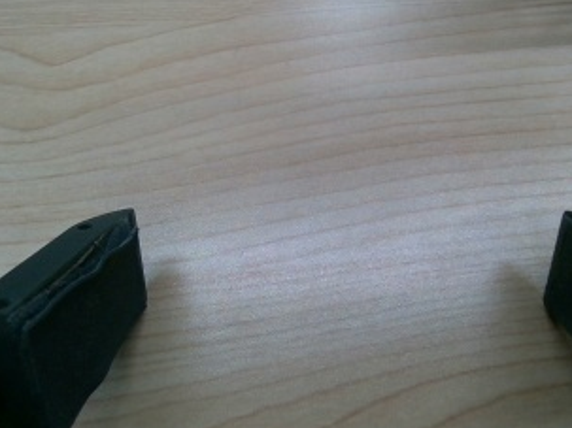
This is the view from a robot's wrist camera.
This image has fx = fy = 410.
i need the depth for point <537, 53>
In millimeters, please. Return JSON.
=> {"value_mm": 131}
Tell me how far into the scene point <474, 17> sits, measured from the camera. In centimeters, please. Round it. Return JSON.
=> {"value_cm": 14}
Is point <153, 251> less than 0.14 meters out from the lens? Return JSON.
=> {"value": true}
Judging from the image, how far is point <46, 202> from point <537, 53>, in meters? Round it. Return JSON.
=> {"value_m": 0.16}
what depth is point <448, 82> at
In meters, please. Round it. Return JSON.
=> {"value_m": 0.13}
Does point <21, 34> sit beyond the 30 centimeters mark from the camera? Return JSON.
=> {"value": false}
